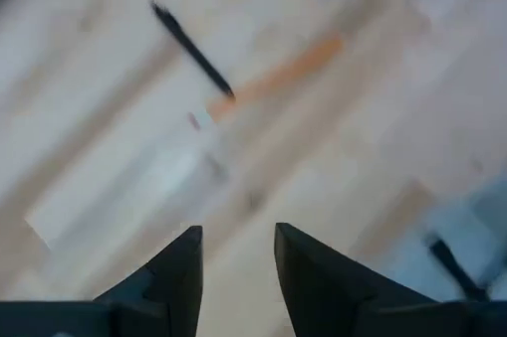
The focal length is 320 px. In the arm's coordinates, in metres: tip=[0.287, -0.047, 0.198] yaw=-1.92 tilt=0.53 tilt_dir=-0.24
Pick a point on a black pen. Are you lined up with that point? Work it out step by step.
Black pen: at (169, 23)
Going straight down, the gripper lands at: (233, 240)
Gap right in the image ≈ -0.066 m
Gap up in the image ≈ 0.239 m
Image right, in the arm's axes = (cos(yaw), sin(yaw)) = (cos(-1.92), sin(-1.92)) = (-0.342, -0.940)
Image up, in the arm's axes = (-sin(yaw), cos(yaw)) = (0.940, -0.342)
Move = gap right × image right + gap up × image up = -0.066 × (-0.342, -0.940) + 0.239 × (0.940, -0.342) = (0.247, -0.020) m
Goal = tip + move = (0.287, -0.047) + (0.247, -0.020) = (0.534, -0.067) m
Distance to move = √(0.247² + (-0.020)²) = 0.248 m
Lined up (within 0.02 m)? 0.248 ≥ 0.02, so no
